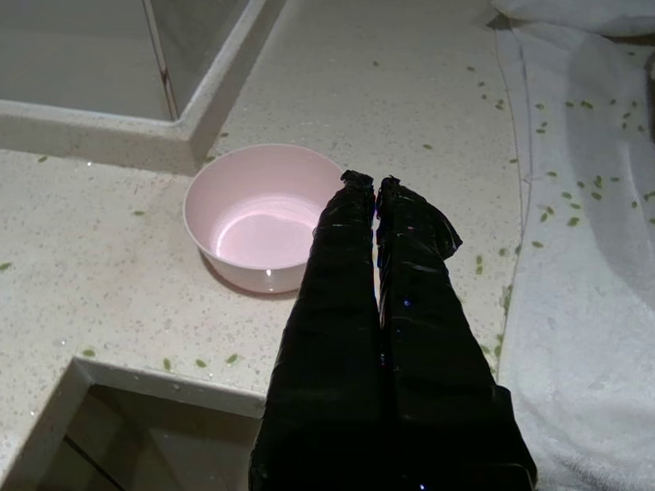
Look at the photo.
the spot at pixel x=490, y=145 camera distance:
0.49 meters.
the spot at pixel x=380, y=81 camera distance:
0.55 meters.
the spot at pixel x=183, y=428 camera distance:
0.39 meters.
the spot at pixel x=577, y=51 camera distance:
0.58 meters.
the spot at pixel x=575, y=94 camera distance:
0.53 meters.
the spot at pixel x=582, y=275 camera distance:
0.39 meters.
